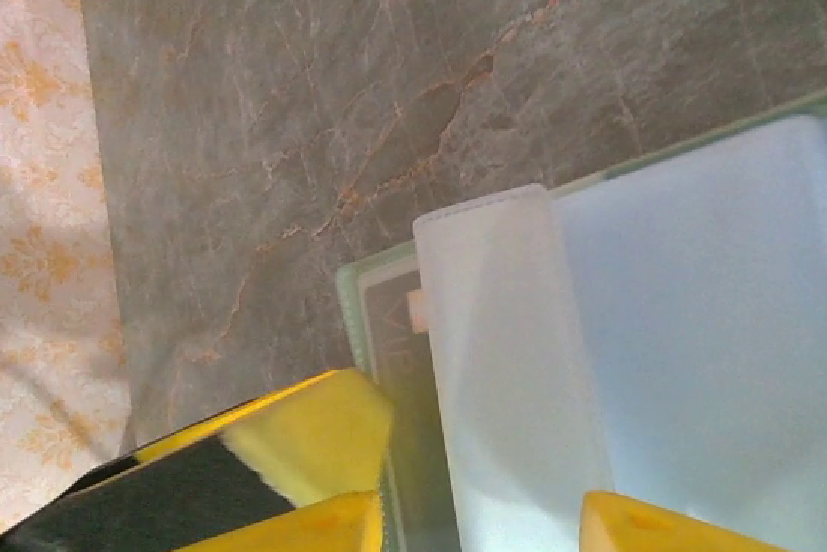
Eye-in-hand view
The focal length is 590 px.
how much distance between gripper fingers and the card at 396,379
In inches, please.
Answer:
Approx. 3.3 in.
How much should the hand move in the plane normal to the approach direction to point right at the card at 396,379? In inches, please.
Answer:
Left 1.0 in, down 1.0 in.
